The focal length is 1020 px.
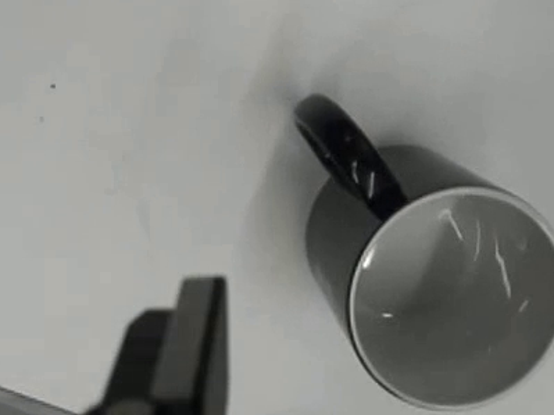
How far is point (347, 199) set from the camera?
410mm

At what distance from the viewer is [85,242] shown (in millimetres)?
443

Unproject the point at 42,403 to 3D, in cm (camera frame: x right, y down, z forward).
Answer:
(-10.3, 8.7, 45.5)

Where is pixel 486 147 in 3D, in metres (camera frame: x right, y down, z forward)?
(0.094, -0.027, 0.452)

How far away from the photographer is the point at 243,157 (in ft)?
1.452

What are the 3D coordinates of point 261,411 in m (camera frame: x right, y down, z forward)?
(-0.007, 0.093, 0.467)

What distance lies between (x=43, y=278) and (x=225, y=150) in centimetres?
9.6

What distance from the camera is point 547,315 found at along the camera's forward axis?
0.386 meters

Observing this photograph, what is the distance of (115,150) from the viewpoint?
437mm

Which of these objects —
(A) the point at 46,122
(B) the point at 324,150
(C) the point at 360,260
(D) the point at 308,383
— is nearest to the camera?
(C) the point at 360,260

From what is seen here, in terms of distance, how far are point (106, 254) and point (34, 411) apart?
0.255 feet

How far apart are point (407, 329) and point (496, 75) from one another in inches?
4.67

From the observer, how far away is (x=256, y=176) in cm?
44.5

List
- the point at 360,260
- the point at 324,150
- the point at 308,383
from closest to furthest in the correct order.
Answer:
the point at 360,260 < the point at 324,150 < the point at 308,383

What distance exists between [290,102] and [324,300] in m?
0.091

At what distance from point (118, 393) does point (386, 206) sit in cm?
24.7

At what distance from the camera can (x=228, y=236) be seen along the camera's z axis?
44.9cm

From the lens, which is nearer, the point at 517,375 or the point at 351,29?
the point at 517,375

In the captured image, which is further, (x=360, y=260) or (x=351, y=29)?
(x=351, y=29)

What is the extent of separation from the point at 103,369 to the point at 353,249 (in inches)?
5.61

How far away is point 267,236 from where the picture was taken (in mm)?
451

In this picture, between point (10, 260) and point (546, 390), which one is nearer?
point (10, 260)

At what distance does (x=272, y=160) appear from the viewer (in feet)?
1.458
